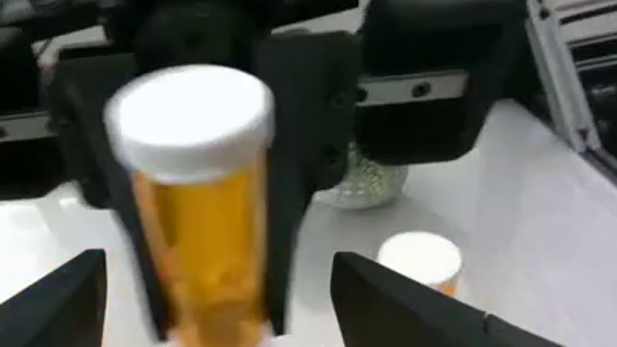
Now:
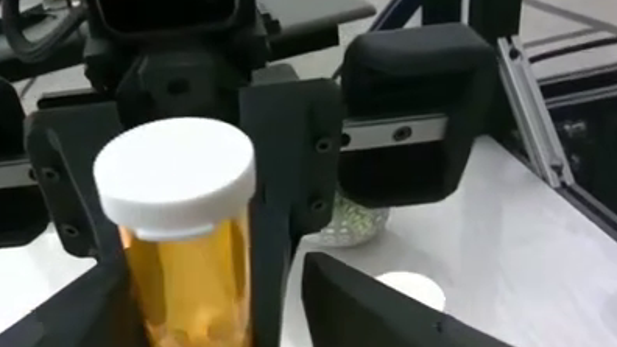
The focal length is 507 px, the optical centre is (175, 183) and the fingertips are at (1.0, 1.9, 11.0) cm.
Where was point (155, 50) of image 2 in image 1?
[172, 2]
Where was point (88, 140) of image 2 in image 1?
[105, 90]
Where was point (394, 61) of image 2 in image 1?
[417, 14]
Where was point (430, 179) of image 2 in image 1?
[447, 137]
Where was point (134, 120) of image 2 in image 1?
[152, 67]
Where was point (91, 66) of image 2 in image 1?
[109, 19]
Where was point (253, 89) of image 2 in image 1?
[270, 42]
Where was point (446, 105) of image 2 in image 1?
[467, 61]
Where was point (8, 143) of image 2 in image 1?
[25, 97]
